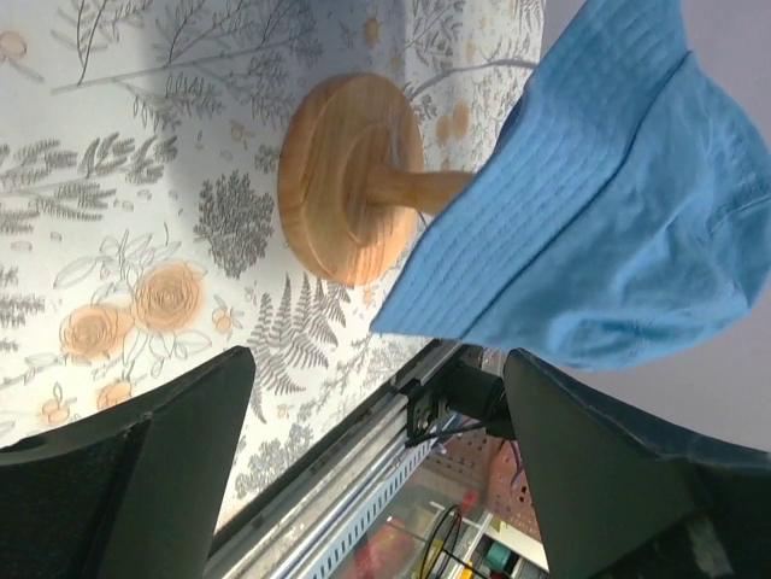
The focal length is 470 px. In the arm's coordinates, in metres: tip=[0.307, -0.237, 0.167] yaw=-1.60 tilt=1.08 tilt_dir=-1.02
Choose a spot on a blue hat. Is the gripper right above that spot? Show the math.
Blue hat: at (606, 244)
Going straight down, the gripper lands at: (111, 271)
Error right in the picture ~ 0.101 m
Error up in the picture ~ 0.020 m
Picture right, in the arm's axes = (cos(yaw), sin(yaw)) = (cos(-1.60), sin(-1.60)) = (-0.029, -1.000)
Picture up, in the arm's axes = (-sin(yaw), cos(yaw)) = (1.000, -0.029)
Move = error right * picture right + error up * picture up = 0.101 * (-0.029, -1.000) + 0.020 * (1.000, -0.029) = (0.017, -0.102) m
Target = tip + move = (0.307, -0.237) + (0.017, -0.102) = (0.324, -0.339) m
Length of the move = sqrt(0.017**2 + (-0.102)**2) = 0.103 m
Lined up (within 0.02 m)? 0.103 >= 0.02, so no
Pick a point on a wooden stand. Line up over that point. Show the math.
Wooden stand: at (352, 199)
Going straight down, the gripper lands at: (111, 271)
Error right in the picture ~ 0.156 m
Error up in the picture ~ 0.015 m
Picture right, in the arm's axes = (cos(yaw), sin(yaw)) = (cos(-1.60), sin(-1.60)) = (-0.029, -1.000)
Picture up, in the arm's axes = (-sin(yaw), cos(yaw)) = (1.000, -0.029)
Move = error right * picture right + error up * picture up = 0.156 * (-0.029, -1.000) + 0.015 * (1.000, -0.029) = (0.010, -0.156) m
Target = tip + move = (0.307, -0.237) + (0.010, -0.156) = (0.317, -0.393) m
Length of the move = sqrt(0.010**2 + (-0.156)**2) = 0.156 m
Already lined up (within 0.02 m)? 0.156 >= 0.02, so no
